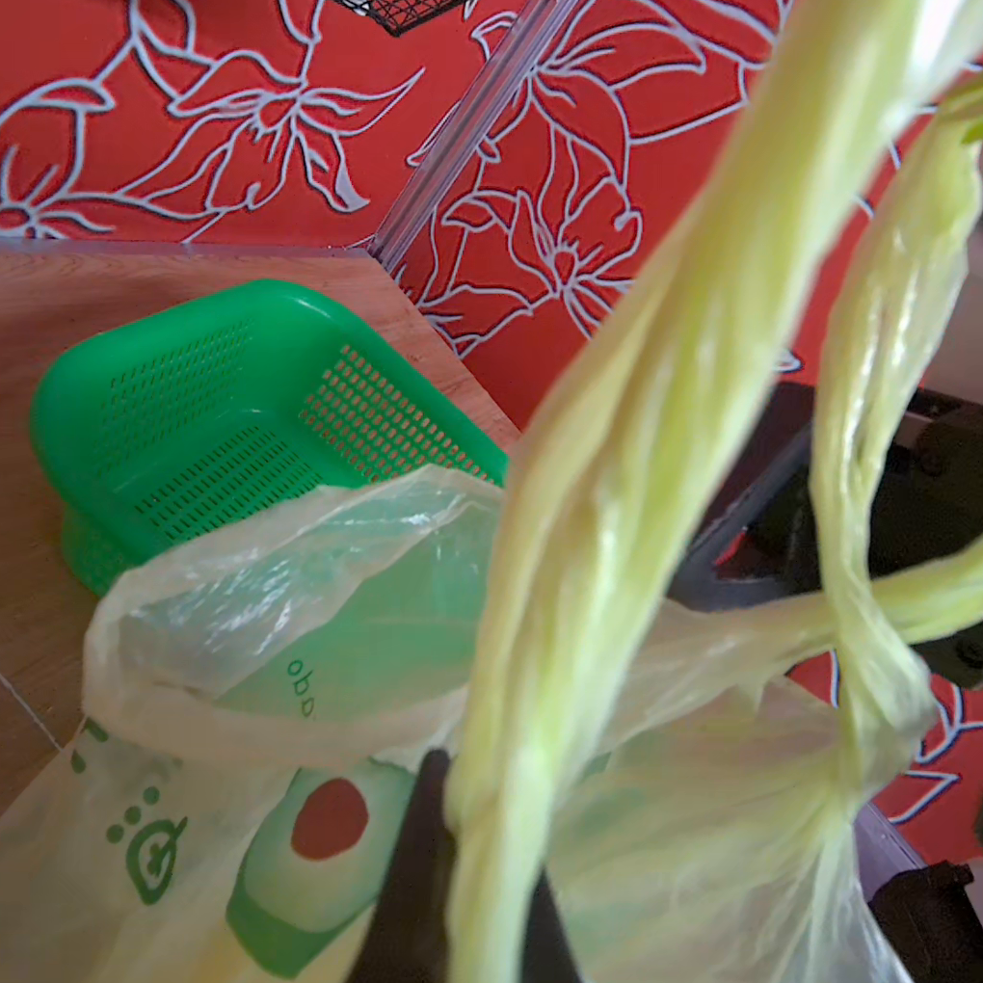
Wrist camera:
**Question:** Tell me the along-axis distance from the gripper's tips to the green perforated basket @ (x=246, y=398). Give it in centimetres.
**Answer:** 36.9 centimetres

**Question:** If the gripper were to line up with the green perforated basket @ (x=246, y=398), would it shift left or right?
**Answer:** left

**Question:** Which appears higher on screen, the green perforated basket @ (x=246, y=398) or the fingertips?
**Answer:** the green perforated basket @ (x=246, y=398)

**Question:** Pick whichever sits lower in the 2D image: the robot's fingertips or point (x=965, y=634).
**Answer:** the robot's fingertips

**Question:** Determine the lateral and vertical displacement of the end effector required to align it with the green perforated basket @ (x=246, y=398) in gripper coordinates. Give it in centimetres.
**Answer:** left 16.7 centimetres, down 11.8 centimetres

